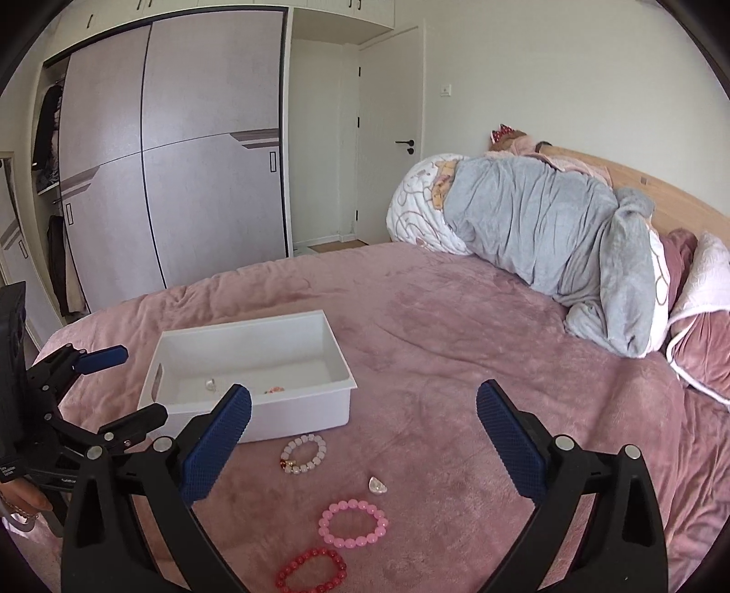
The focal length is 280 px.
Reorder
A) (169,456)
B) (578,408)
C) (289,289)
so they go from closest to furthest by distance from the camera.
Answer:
(169,456), (578,408), (289,289)

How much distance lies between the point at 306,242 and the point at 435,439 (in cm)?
254.9

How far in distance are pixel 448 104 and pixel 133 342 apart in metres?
2.03

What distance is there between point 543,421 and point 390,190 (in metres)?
2.22

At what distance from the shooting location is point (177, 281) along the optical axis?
1.58 meters

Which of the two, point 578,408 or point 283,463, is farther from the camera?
point 578,408

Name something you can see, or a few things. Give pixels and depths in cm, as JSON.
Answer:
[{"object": "white box", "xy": [249, 361], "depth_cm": 45.9}, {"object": "soft pink blanket", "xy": [456, 319], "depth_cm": 64.9}]

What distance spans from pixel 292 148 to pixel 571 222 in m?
2.24

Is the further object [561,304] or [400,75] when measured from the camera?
[400,75]

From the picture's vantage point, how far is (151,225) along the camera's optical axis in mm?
1330

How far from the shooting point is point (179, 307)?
1.936ft

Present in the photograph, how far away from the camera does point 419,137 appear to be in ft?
5.84

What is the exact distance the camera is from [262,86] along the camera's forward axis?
1313 millimetres

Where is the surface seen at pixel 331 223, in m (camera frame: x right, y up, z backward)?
(-0.338, 0.813, -2.757)

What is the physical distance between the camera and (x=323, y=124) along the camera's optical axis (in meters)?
2.18

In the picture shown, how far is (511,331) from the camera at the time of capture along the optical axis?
60.1cm

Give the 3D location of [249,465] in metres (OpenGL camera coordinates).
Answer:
(-0.154, -0.217, -0.306)

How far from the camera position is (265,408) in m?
0.31
